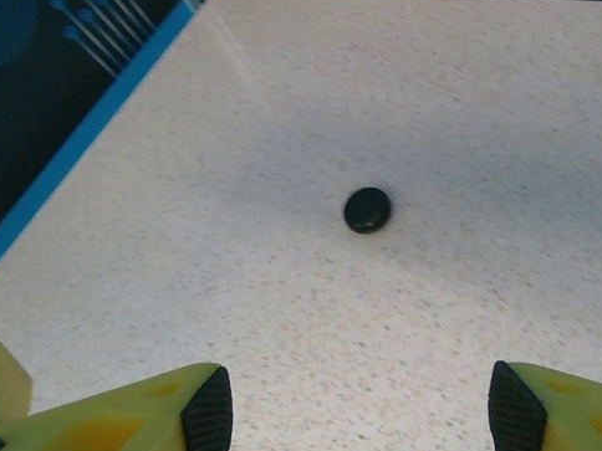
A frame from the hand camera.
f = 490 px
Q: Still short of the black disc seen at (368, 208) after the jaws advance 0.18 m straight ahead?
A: yep
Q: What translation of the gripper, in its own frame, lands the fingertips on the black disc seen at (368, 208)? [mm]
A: right 13 mm, down 140 mm, forward 358 mm
